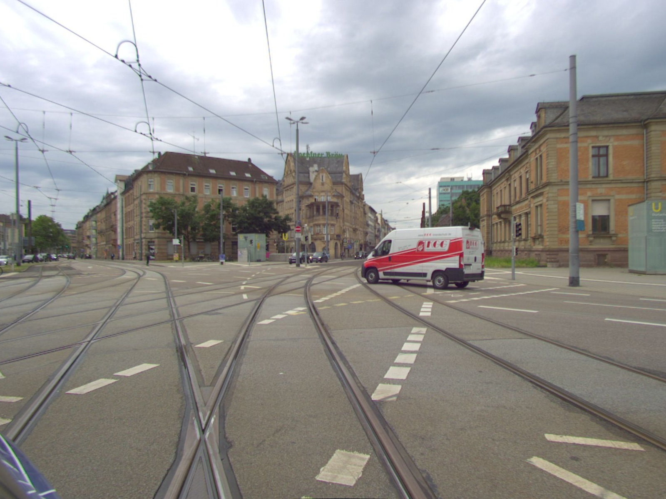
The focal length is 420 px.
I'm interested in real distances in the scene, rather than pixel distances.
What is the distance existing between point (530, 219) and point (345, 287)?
28291 millimetres

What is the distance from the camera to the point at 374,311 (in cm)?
962

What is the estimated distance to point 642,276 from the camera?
20014 millimetres

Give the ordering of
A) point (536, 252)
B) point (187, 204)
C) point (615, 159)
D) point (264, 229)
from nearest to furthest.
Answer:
point (615, 159), point (536, 252), point (187, 204), point (264, 229)

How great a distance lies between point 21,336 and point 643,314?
12.9 metres

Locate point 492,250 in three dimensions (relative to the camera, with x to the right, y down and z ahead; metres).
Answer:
(6.24, 0.06, 16.05)

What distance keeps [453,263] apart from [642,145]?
25409 mm

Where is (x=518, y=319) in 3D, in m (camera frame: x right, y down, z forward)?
(3.79, 1.40, 8.41)

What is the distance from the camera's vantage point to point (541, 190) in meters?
33.8

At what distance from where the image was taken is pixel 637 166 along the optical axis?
3104cm

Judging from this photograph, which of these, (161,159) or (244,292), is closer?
(244,292)

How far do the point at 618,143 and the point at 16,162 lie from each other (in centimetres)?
6020

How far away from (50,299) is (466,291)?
44.7ft

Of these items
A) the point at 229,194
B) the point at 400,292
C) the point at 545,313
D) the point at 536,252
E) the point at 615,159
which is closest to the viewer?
the point at 545,313

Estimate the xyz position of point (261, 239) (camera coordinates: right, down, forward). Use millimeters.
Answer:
(-10966, -1434, 63772)

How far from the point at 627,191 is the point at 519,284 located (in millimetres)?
19987

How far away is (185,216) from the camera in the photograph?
2617 inches

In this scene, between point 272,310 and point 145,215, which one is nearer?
point 272,310

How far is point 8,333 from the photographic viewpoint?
7.73 metres

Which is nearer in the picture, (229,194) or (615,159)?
(615,159)

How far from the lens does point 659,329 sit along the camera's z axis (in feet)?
24.7

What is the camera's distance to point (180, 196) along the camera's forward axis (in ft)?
247

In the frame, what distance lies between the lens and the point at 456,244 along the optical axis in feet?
52.3
